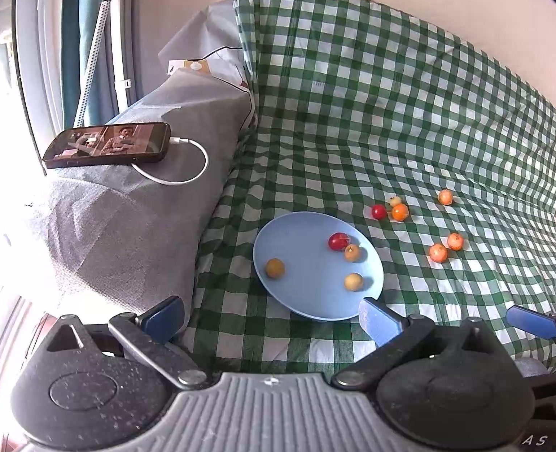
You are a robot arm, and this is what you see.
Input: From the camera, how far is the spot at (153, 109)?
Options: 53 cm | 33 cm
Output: 33 cm
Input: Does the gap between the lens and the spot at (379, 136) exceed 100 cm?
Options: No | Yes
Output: No
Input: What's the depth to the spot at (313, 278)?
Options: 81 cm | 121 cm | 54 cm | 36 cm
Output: 36 cm
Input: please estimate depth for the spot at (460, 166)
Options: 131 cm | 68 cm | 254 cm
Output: 68 cm
